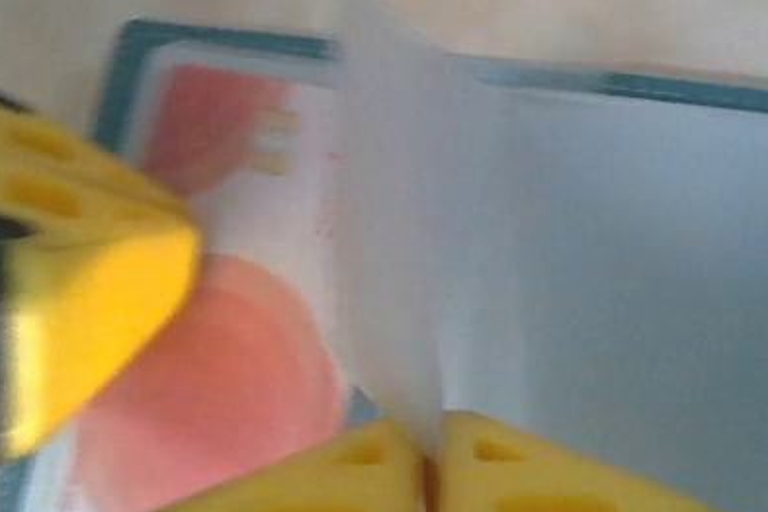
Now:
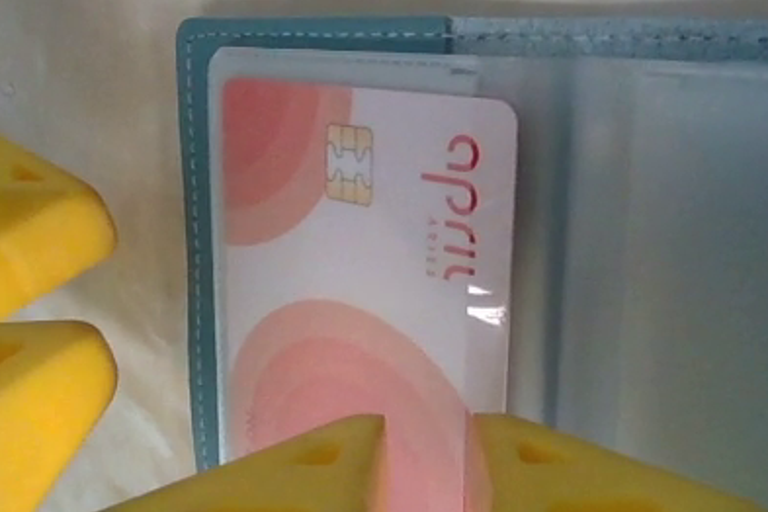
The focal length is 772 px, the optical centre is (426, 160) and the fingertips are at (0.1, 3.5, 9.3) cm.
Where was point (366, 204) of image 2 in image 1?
[278, 174]
